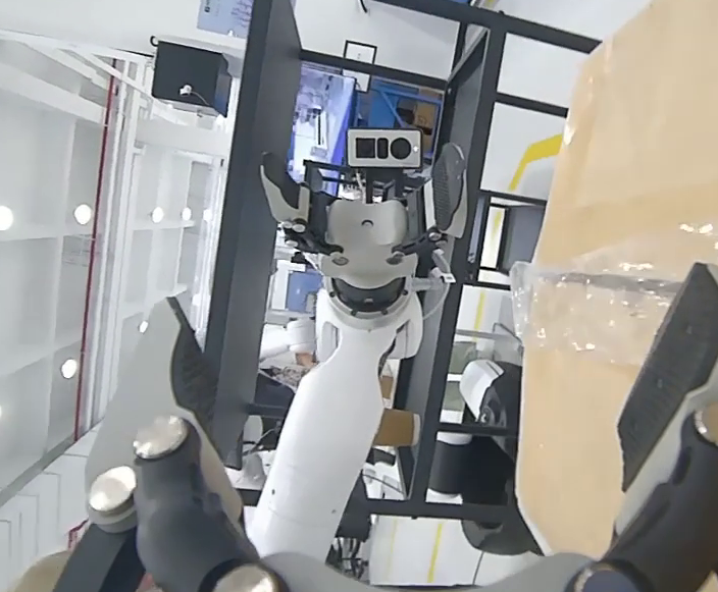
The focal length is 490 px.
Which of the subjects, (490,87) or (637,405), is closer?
(637,405)

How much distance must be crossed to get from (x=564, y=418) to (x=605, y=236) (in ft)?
0.269

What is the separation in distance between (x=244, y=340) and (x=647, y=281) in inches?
30.38

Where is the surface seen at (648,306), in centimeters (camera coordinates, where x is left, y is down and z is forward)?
(-9.7, 0.6, 15.6)

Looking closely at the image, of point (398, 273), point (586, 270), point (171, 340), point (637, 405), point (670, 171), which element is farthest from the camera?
point (398, 273)

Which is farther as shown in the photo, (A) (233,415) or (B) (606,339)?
(A) (233,415)

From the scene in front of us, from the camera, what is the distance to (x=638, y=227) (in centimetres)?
16.8

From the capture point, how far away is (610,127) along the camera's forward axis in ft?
0.649

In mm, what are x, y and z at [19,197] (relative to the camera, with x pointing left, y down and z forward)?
(2650, -769, 4282)

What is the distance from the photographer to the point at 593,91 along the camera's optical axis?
219mm

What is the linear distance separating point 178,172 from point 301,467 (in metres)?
5.327

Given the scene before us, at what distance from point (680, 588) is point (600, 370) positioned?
0.141 m

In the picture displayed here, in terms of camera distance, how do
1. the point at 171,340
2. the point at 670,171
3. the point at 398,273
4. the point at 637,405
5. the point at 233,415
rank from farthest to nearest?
the point at 233,415, the point at 398,273, the point at 670,171, the point at 171,340, the point at 637,405

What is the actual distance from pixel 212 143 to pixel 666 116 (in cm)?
513.7

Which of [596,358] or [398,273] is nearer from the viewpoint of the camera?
[596,358]

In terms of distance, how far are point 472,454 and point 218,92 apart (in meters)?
3.209

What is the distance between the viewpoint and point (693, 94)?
0.141 metres

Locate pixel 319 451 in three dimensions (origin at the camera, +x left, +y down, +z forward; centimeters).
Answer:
(3.3, 13.7, 45.7)

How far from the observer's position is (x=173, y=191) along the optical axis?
533.6 centimetres

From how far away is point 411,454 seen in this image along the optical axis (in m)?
0.855

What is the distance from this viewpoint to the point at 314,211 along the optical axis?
0.341 meters

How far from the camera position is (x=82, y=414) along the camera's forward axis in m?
5.343

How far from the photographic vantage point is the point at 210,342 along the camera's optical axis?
0.753 metres
